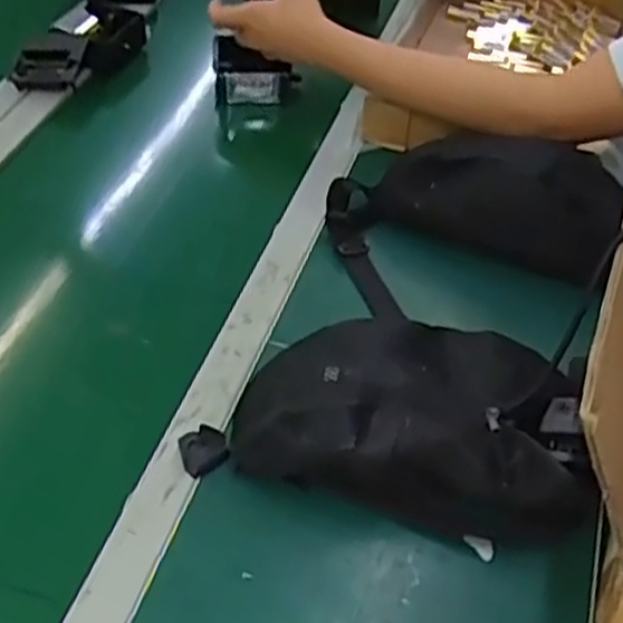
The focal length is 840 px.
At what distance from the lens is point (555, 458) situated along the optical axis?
23.06 inches

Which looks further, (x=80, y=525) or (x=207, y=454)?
(x=80, y=525)

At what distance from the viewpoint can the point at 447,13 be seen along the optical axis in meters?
1.158

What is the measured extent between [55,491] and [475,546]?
0.375 metres

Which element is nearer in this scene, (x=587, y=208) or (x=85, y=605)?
(x=85, y=605)

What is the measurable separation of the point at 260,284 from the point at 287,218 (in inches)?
3.26

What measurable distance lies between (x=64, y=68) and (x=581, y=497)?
751 millimetres

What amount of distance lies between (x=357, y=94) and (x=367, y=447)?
0.468 metres

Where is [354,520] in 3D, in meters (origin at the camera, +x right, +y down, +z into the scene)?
(0.032, 0.156, 0.622)

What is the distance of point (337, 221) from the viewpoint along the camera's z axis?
2.711ft

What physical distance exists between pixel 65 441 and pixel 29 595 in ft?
0.517

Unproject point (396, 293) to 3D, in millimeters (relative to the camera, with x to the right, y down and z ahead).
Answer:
(83, -18, 815)

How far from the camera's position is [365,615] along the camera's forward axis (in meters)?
0.565

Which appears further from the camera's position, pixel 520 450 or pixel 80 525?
pixel 80 525

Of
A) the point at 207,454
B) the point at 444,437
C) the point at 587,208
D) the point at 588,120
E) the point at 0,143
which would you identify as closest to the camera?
the point at 444,437

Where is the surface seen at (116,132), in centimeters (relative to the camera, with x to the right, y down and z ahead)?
(-25.0, -23.0, 109.8)

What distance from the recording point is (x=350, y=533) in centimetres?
61.6

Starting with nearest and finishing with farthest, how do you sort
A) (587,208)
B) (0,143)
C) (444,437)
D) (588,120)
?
1. (444,437)
2. (587,208)
3. (588,120)
4. (0,143)

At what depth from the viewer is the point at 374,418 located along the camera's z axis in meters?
0.593

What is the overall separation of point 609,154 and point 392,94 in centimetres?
23.8

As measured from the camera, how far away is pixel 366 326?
68.0cm

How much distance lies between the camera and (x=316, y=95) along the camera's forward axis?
1036 millimetres

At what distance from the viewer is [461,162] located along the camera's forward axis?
0.794 m
